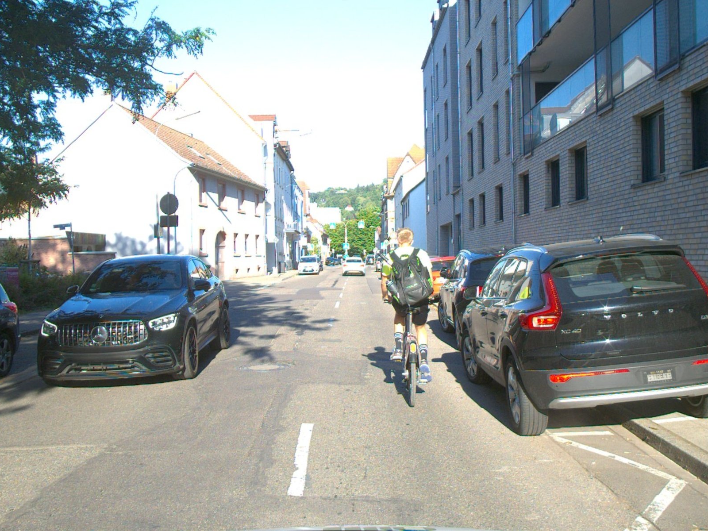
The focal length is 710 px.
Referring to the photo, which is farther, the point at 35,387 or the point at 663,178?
the point at 663,178

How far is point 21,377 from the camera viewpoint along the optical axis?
1008 cm

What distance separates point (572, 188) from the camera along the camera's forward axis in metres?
17.5

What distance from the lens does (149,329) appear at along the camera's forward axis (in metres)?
9.09

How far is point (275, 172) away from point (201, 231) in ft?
76.5

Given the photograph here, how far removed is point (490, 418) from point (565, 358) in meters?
1.59

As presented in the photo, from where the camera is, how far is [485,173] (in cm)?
2856

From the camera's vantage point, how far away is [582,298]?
5893 millimetres

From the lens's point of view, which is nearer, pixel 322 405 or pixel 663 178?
pixel 322 405

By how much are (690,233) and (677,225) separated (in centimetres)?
45

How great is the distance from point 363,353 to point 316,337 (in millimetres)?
2418

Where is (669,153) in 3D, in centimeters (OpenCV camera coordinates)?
(530, -179, 1209)

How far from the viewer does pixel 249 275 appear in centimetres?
5301

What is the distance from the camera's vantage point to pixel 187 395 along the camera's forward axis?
8182 mm

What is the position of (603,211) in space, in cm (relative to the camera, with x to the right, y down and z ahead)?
(532, -109, 1536)

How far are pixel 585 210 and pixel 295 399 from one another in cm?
1085

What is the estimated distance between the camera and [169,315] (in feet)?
30.0

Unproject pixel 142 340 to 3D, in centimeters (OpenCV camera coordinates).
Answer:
(-267, 90, 899)

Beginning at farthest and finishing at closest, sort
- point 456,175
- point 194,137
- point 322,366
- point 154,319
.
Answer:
1. point 194,137
2. point 456,175
3. point 322,366
4. point 154,319

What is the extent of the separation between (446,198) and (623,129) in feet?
85.7

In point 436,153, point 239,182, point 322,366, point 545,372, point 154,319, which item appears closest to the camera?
point 545,372

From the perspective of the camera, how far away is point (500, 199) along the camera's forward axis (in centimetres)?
2660

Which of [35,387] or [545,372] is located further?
[35,387]
